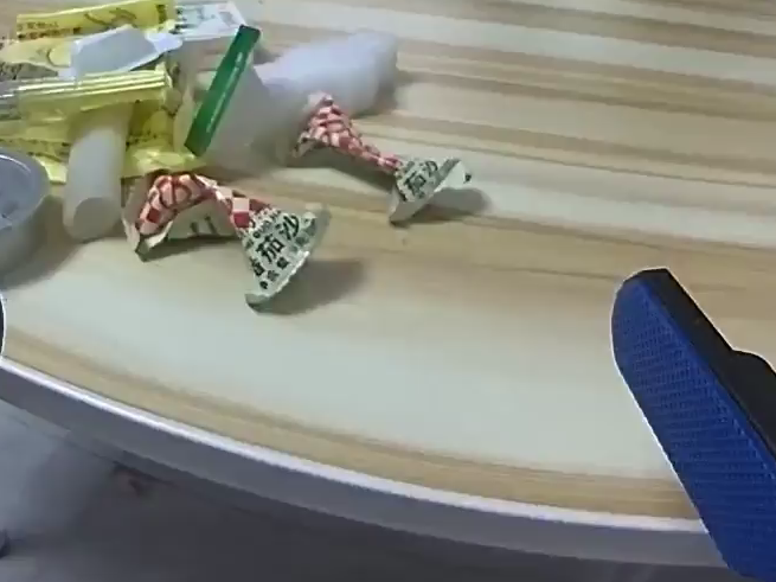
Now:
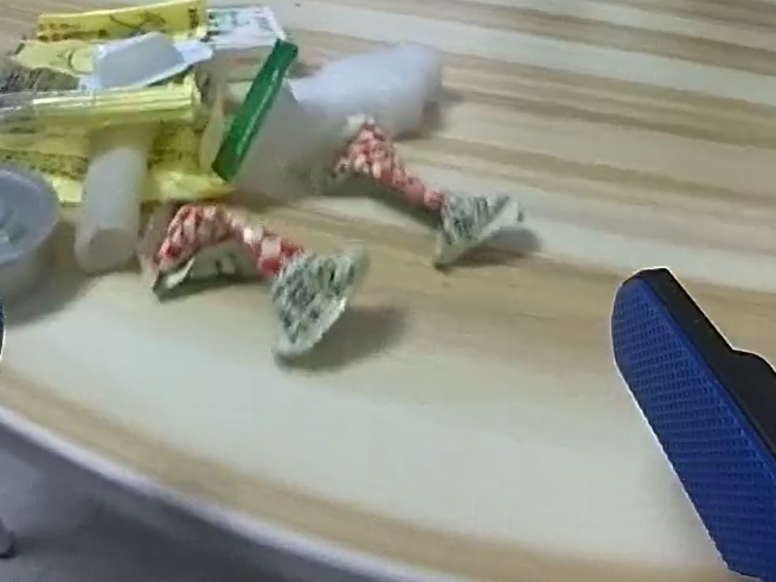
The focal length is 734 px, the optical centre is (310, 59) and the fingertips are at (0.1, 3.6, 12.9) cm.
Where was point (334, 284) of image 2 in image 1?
[298, 236]
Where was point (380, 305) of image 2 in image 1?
[343, 258]
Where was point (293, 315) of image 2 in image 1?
[263, 264]
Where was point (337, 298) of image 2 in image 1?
[301, 248]
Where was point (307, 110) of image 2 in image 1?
[271, 91]
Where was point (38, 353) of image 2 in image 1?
[35, 313]
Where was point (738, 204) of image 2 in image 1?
[689, 166]
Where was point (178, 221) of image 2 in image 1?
[156, 187]
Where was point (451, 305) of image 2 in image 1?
[409, 257]
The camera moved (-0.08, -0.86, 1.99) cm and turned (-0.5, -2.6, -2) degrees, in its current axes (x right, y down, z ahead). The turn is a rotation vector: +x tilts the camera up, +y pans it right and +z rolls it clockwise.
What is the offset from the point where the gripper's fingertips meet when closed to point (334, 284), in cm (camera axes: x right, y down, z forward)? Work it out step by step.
Match in image 1: (298, 236)
Lens distortion: small
Corrected for the turn = (298, 236) rotated by (0.5, 2.6, 2) degrees = (325, 229)
Disparity in y = 229 − 284 = -55 px
Pixels from centre = 229 − 59 = 170 px
Depth = (focal length × move down − pixels from centre × move ahead) ÷ disparity = (734 × (-0.86) − 170 × 1.99) ÷ (-55) = (-631.24 − 338.3) ÷ (-55) = -969.54 ÷ (-55) = 17.6 cm
Right of the camera ≈ 0.6 cm
Down from the camera ≈ 5.6 cm
Offset = (right, down, depth) − fingertips = (0.6, 5.6, 17.6) − (0.1, 3.6, 12.9) = (0.5, 2.0, 4.7) cm
Between the fingers? no
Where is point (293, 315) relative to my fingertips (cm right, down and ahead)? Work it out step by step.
Match in image 1: (263, 264)
Lens distortion: too large to triangulate
Estimated depth ≈ 16.8 cm
Right of the camera ≈ -0.4 cm
Down from the camera ≈ 6.1 cm
Offset = (right, down, depth) − fingertips = (-0.4, 6.1, 16.8) − (0.1, 3.6, 12.9) = (-0.5, 2.5, 3.9) cm
Between the fingers? no
